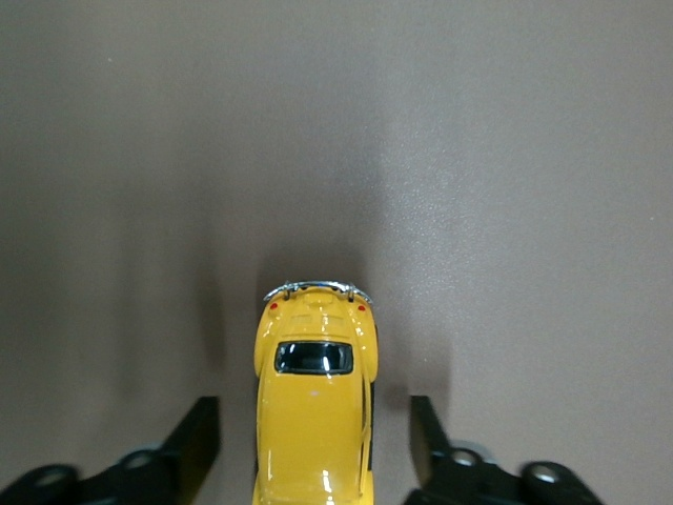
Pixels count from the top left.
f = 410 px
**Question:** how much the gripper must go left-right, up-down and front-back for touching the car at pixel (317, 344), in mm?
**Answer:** Right 4 mm, up 40 mm, back 39 mm

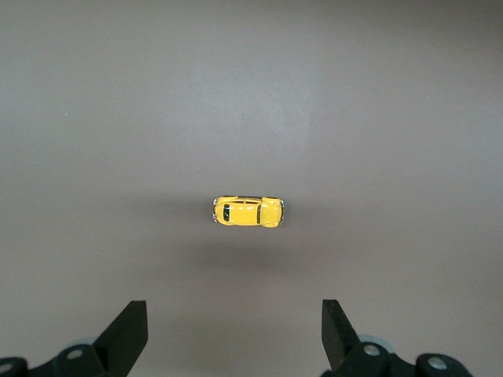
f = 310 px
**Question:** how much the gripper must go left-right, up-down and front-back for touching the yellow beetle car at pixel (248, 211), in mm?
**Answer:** Right 2 mm, up 9 mm, forward 281 mm

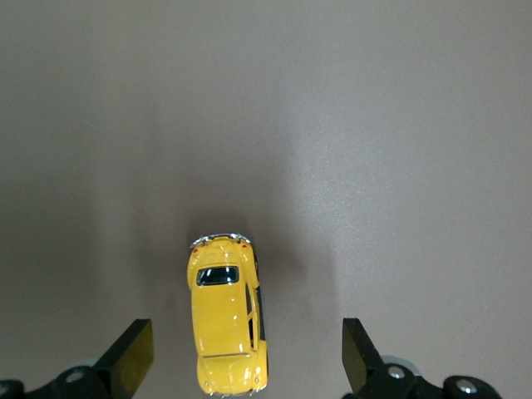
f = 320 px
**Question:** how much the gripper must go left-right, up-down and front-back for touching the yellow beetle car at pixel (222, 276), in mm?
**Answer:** Left 14 mm, up 23 mm, forward 9 mm

